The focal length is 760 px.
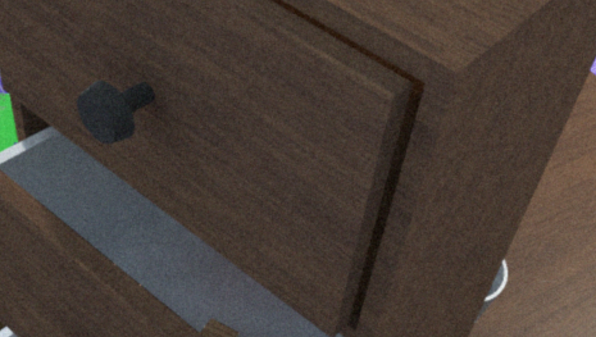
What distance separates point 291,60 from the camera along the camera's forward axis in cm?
27.3

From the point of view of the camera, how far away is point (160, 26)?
315mm

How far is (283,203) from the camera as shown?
0.320 m

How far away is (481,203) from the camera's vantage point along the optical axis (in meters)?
0.380

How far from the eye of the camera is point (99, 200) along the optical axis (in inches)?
21.80

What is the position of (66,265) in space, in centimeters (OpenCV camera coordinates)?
(-11.5, 4.9, 39.4)

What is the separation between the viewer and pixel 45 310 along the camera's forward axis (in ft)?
1.475

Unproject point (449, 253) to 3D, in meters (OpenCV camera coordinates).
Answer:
(0.077, 0.043, 0.382)

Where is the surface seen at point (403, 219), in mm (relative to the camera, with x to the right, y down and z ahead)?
(41, 20, 293)

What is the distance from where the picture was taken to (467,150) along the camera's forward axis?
0.302 meters

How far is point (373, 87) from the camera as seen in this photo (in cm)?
25.2

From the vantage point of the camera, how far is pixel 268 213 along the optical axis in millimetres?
331
